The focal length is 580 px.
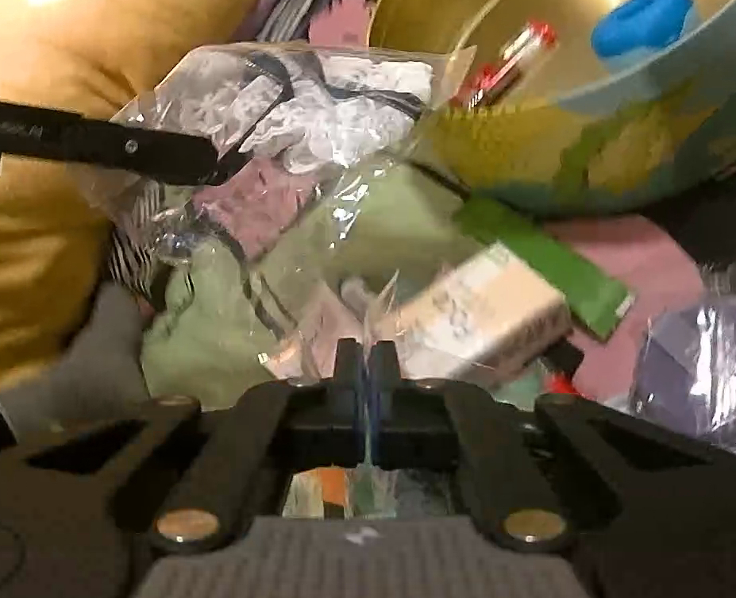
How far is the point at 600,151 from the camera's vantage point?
23.7cm

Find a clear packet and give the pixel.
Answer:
(703, 383)

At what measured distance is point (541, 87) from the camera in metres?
0.341

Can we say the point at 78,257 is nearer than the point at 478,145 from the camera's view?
No

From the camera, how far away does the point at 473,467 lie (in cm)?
7.2

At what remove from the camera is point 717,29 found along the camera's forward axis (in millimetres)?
184

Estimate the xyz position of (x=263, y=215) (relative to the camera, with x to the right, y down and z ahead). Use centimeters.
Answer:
(-7.9, -6.2, 44.1)

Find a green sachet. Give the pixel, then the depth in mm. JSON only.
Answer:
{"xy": [545, 264], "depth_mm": 269}

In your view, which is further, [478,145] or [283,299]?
[283,299]

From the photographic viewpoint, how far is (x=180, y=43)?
0.593m

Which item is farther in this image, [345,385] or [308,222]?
[308,222]

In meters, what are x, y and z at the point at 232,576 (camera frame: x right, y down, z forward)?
(-0.013, 0.027, 0.052)

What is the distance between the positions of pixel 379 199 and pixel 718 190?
0.691 ft

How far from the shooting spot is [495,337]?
0.237 m

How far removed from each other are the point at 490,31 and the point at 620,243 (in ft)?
0.736

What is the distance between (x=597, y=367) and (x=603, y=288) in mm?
36

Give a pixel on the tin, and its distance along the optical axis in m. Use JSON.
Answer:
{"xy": [648, 152], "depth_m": 0.232}

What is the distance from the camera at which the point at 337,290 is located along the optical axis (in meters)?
0.348

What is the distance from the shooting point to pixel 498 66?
36.1cm

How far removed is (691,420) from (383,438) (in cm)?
13.7

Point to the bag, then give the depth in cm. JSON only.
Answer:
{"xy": [306, 105], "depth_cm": 24.5}
